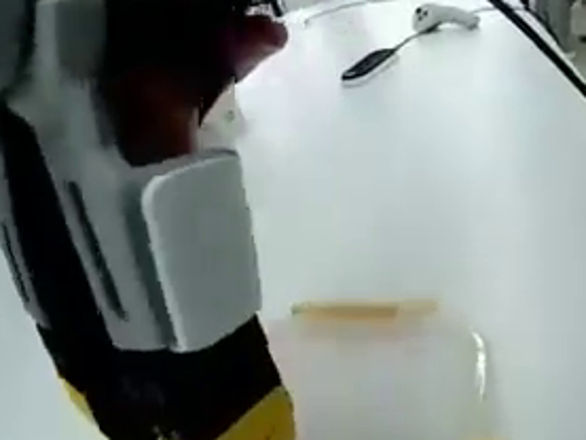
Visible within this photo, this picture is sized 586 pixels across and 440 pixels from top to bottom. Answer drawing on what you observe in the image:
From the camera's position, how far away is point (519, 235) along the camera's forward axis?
0.890ft

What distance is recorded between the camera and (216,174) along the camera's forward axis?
7.1 cm

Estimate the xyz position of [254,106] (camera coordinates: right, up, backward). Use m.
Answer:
(-0.068, 0.189, -0.731)

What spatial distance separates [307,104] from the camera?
0.631m

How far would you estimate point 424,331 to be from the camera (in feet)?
0.796

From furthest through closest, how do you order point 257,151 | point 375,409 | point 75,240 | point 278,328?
1. point 257,151
2. point 278,328
3. point 375,409
4. point 75,240

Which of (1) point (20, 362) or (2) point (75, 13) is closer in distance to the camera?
(2) point (75, 13)

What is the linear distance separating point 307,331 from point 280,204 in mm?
170

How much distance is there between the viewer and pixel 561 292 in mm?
222

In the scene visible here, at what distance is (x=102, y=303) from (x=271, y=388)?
0.131 ft

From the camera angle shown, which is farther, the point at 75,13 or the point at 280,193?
the point at 280,193

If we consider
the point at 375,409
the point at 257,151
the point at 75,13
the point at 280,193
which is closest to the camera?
the point at 75,13

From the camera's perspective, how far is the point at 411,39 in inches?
29.24

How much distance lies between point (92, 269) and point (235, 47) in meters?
0.048

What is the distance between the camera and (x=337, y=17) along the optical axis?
118.6cm

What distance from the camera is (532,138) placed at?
1.178ft

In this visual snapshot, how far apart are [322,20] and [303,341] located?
3.875ft

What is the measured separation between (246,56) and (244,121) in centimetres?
61.1

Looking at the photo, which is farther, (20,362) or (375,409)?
(20,362)

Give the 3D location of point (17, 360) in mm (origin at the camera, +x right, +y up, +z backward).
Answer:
(-347, -141, -457)

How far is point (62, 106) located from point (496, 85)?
508mm

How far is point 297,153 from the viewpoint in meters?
0.505

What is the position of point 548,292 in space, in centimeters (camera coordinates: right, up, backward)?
(14.7, -3.8, -22.6)
